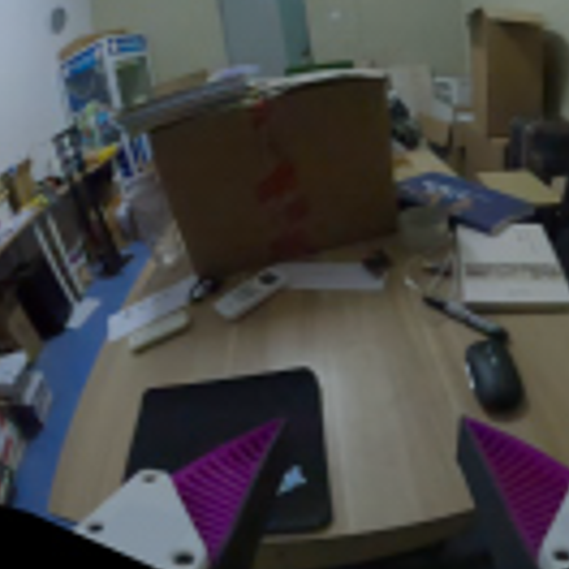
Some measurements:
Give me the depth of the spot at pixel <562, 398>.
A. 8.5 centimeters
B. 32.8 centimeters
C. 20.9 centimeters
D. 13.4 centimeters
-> B
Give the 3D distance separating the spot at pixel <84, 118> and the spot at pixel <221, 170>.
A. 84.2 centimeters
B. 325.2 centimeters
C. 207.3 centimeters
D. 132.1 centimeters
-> B
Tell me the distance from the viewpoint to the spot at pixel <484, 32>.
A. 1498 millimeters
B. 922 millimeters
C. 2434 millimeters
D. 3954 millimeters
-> A
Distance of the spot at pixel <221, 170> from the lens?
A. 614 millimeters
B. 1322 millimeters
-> A
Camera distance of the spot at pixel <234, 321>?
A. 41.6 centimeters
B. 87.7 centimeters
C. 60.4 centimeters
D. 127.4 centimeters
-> C
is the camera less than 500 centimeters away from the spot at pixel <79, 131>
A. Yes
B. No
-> A
